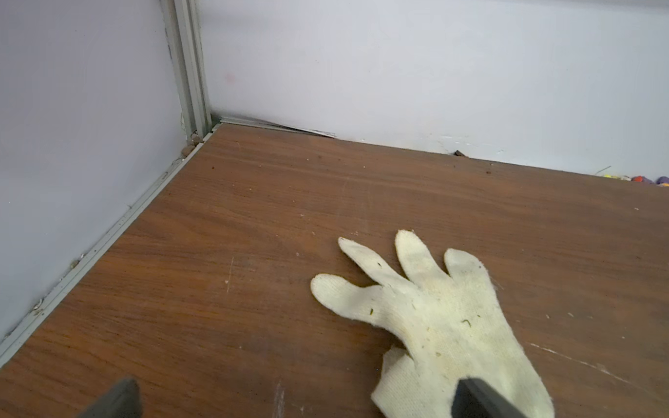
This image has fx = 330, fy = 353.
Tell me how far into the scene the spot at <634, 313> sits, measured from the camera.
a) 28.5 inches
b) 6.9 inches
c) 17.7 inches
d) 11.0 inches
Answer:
d) 11.0 inches
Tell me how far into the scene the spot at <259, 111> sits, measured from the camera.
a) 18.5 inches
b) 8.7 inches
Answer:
a) 18.5 inches
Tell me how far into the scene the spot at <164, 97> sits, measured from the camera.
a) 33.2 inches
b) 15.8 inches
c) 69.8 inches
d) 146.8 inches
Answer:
b) 15.8 inches
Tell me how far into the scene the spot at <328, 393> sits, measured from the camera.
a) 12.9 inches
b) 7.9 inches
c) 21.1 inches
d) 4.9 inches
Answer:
b) 7.9 inches
